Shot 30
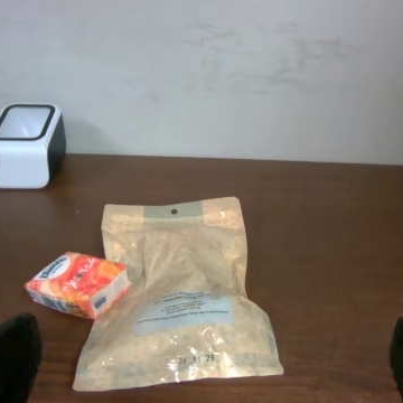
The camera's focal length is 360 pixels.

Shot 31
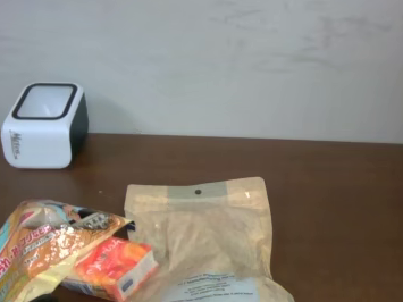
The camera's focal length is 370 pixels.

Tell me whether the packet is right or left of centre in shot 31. left
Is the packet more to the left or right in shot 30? left
